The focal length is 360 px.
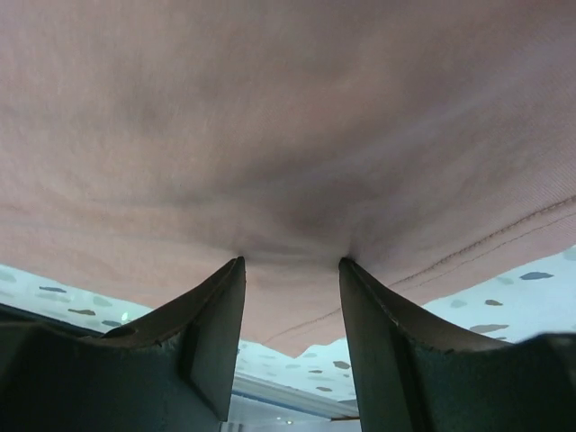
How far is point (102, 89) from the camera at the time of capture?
0.092m

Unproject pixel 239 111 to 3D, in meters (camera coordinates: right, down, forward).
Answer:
(-0.015, -0.029, 0.094)

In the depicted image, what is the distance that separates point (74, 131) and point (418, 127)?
0.099 m

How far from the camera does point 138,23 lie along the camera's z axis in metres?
0.076

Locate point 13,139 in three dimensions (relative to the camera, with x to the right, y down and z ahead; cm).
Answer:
(-8.9, -2.6, 11.0)

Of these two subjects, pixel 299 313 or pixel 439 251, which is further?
pixel 299 313

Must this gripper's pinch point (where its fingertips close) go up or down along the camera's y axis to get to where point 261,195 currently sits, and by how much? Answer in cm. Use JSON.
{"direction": "up", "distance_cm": 2.7}

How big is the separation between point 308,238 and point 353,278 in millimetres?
25

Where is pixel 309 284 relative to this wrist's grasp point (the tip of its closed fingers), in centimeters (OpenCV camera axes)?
(0.8, 1.2, 1.7)

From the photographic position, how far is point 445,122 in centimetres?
9.0

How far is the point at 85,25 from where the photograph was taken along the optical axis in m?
0.078

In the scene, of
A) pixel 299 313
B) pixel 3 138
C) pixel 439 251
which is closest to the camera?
pixel 3 138

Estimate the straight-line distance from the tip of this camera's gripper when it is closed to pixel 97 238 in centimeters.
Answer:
8.6

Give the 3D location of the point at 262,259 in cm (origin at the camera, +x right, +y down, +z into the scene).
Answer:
(-1.4, 1.6, 15.3)

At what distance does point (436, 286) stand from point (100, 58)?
0.146 metres

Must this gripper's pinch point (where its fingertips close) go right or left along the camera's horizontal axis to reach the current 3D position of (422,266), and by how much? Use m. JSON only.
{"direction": "right", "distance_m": 0.053}

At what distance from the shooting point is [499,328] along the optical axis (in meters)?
0.187

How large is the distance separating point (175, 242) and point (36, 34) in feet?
0.286

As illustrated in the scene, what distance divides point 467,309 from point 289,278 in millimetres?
89

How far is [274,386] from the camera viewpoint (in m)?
0.354

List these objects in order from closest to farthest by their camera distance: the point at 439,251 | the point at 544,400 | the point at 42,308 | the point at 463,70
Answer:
1. the point at 544,400
2. the point at 463,70
3. the point at 439,251
4. the point at 42,308

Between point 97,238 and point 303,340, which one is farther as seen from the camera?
point 303,340

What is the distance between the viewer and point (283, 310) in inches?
7.49

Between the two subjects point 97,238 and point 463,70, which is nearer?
point 463,70

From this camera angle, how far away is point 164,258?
0.531 feet

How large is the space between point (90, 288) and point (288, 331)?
0.117 metres

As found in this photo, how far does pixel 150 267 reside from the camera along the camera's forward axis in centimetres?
17.1
